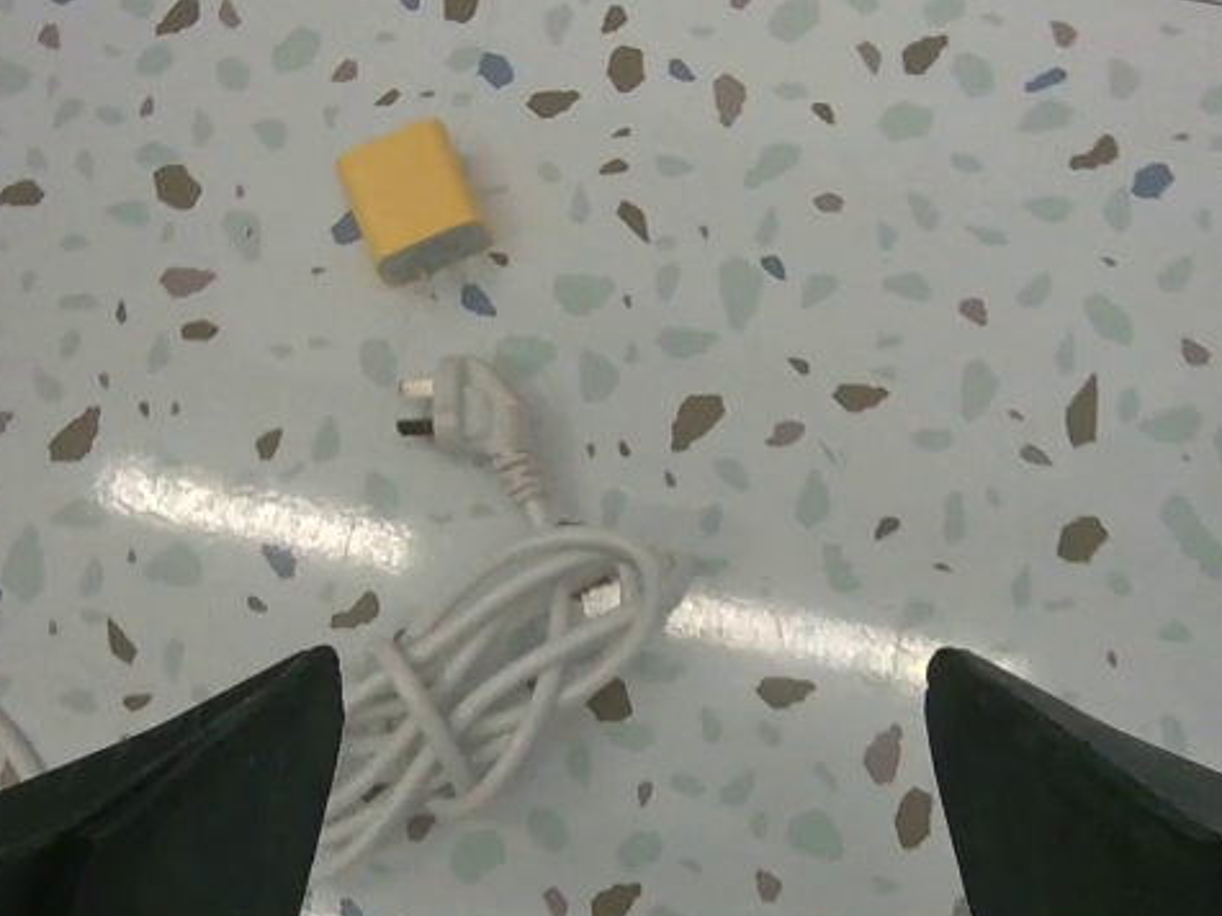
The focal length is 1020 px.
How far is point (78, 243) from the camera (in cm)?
38.2
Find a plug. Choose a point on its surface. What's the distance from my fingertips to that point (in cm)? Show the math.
Where the fingertips would meet: at (630, 673), depth: about 14.9 cm
Plug: at (415, 201), depth: about 34.9 cm
Ahead = object depth - fingertip depth = 34.9 - 14.9 = 20.0 cm
Right of the fingertips: about -7.6 cm
Down from the fingertips: about -13.9 cm
Total distance = sqrt(ahead^2 + right^2 + down^2) = sqrt(20.0^2 + (-7.6)^2 + (-13.9)^2) = 25.5 cm
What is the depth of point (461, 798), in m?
0.32
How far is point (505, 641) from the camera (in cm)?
34.8
